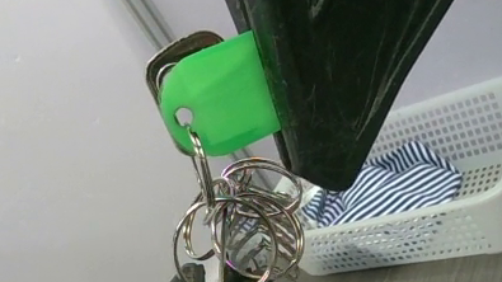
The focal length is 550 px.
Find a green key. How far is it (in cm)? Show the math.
Position in the image: (214, 89)
Endpoints: (164, 120), (266, 82)
Span in the image = sqrt((266 - 164)^2 + (120 - 82)^2) = 109 px
True span ≈ 2.3 cm
Depth = focal length * true span / span in the image = 550 * 2.3 / 109 = 11.6 cm
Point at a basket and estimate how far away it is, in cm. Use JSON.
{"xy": [472, 121], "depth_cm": 74.4}
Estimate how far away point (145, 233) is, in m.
0.889
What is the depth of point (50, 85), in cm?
80.3
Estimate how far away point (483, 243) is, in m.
0.609
